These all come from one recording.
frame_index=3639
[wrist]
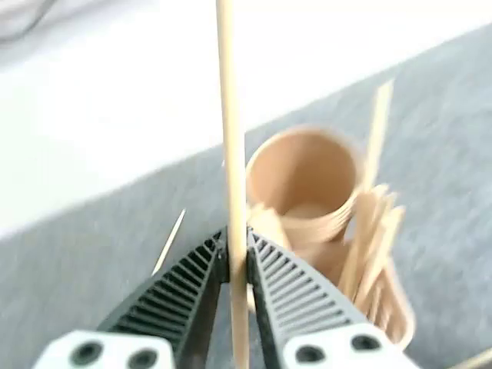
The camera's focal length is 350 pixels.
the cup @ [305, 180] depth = 0.27 m
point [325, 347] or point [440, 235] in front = Point [325, 347]
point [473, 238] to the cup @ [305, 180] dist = 0.20 m
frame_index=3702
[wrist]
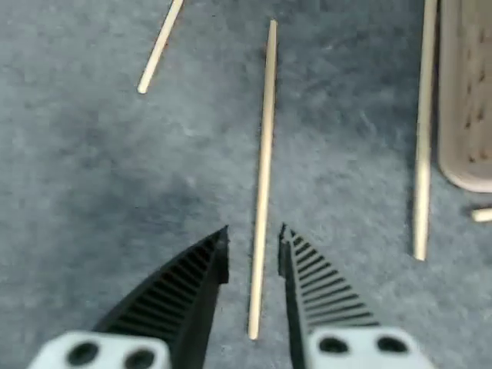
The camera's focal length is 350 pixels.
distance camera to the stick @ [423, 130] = 0.19 m
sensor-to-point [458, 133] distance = 0.18 m
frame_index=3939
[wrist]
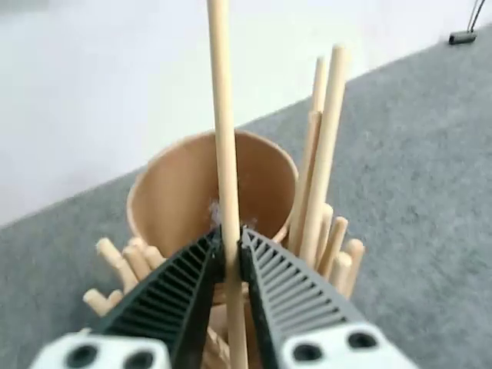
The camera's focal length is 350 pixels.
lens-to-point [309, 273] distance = 0.10 m
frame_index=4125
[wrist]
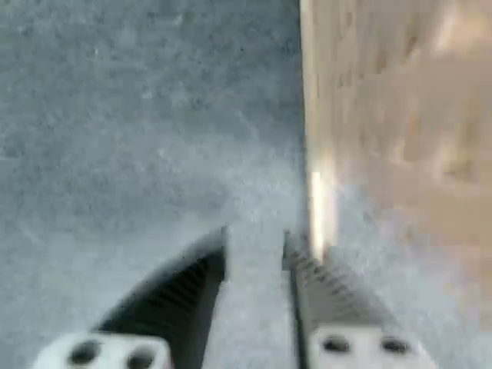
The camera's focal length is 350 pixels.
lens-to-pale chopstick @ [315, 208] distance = 0.13 m
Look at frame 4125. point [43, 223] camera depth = 0.14 m
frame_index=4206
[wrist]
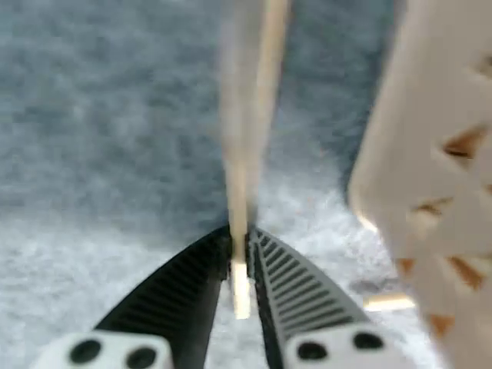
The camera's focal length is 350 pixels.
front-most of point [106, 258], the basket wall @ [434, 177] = The basket wall @ [434, 177]
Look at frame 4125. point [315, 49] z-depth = 0.11 m
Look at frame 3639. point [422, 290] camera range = 0.33 m
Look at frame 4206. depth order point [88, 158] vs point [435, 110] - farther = Point [88, 158]
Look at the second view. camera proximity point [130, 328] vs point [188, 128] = Point [130, 328]
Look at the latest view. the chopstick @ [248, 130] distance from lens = 0.12 m
